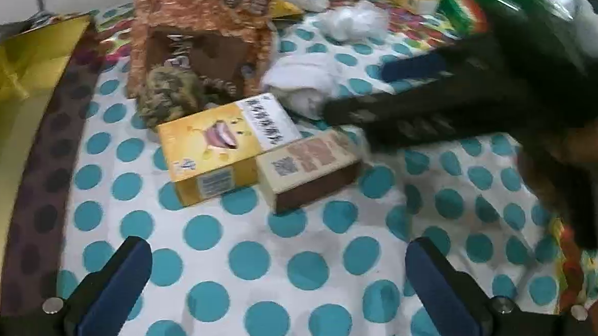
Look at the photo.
[request] Can you estimate how wide the yellow box at 222,151 actually is?
[reply] 2.2 inches
[request] What is the longest dimension of the yellow box at 222,151?
[reply] 3.3 inches
[request] Based on this photo, what's the distance between the yellow box at 222,151 and the brown snack bag at 201,38?
[reply] 4.2 inches
